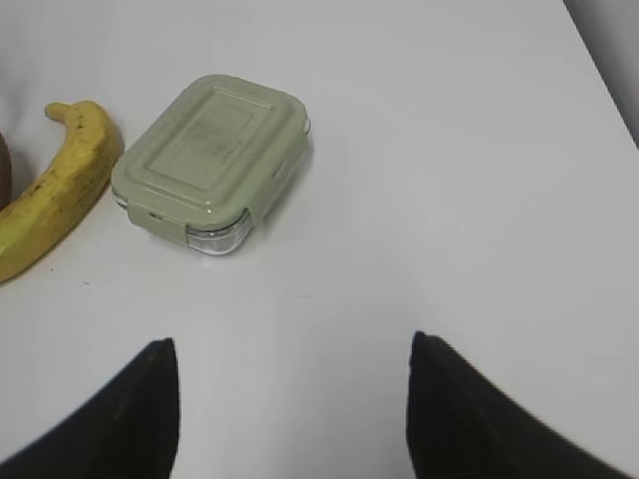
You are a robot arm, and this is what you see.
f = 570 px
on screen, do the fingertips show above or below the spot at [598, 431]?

above

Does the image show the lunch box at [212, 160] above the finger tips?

yes

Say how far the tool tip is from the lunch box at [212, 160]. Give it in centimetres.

29.9

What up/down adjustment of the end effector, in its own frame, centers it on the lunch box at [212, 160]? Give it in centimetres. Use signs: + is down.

2.9

